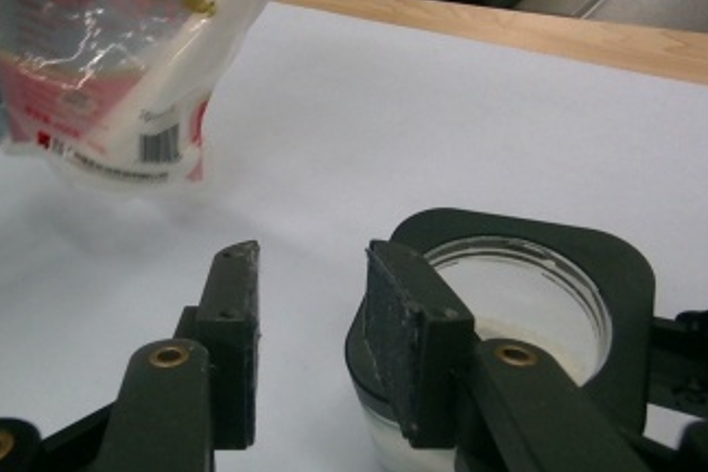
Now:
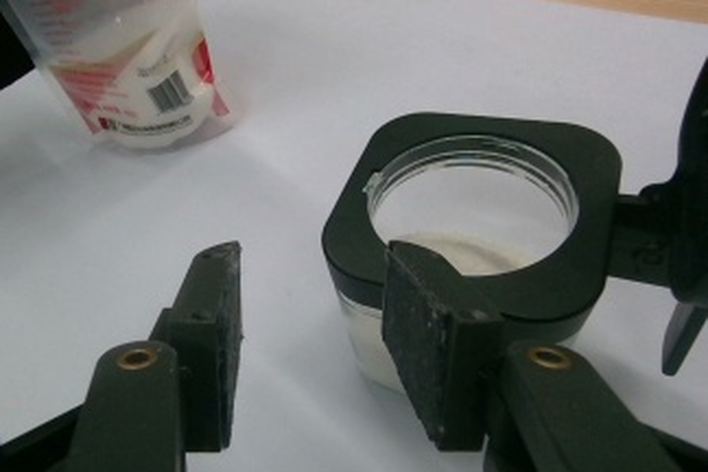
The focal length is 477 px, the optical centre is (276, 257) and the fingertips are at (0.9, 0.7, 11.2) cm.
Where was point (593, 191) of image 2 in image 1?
[626, 310]
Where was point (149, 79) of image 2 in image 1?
[149, 125]
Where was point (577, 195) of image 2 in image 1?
[610, 315]
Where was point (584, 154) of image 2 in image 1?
[616, 268]
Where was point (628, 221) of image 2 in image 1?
[665, 346]
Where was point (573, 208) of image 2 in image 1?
[607, 330]
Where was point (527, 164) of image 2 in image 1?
[558, 273]
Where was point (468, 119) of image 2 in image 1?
[496, 219]
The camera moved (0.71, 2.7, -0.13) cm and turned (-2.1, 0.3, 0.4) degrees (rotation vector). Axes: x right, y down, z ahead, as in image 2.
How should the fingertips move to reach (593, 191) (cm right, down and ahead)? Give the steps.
Same point in image 1: (626, 310)
Lens distortion: small
Without the rotation = (626, 310) rotated by (2.1, -0.3, -0.4) degrees = (621, 290)
Disparity in y = 290 − 191 = 99 px
Pixels from centre = 290 − 257 = 33 px
Depth = (focal length × move down − pixels from centre × move ahead) / disparity = (477 × 2.7 − 33 × (-0.13)) / 99 = (1287.9 − (-4.29)) / 99 = 1292.19 / 99 = 13.1 cm
Right of the camera = (x − centre x) × depth / focal length = (593 − 276) × 13.1 / 477 = 8.7 cm
Down from the camera = (y − centre y) × depth / focal length = (191 − 257) × 13.1 / 477 = -1.8 cm
From the fingertips = (right, down, depth) − fingertips = (8.7, -1.8, 13.1) − (0.9, 0.7, 11.2) = (7.8, -2.5, 1.9) cm
Between the fingers? no
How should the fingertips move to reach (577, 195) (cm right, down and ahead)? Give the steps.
Same point in image 1: (610, 315)
Lens distortion: small
Without the rotation = (610, 315) rotated by (2.1, -0.3, -0.4) degrees = (605, 295)
Disparity in y = 295 − 195 = 100 px
Pixels from centre = 295 − 257 = 38 px
Depth = (focal length × move down − pixels from centre × move ahead) / disparity = (477 × 2.7 − 38 × (-0.13)) / 100 = (1287.9 − (-4.94)) / 100 = 1292.84 / 100 = 12.9 cm
Right of the camera = (x − centre x) × depth / focal length = (577 − 276) × 12.9 / 477 = 8.1 cm
Down from the camera = (y − centre y) × depth / focal length = (195 − 257) × 12.9 / 477 = -1.7 cm
From the fingertips = (right, down, depth) − fingertips = (8.1, -1.7, 12.9) − (0.9, 0.7, 11.2) = (7.2, -2.4, 1.7) cm
Between the fingers? no
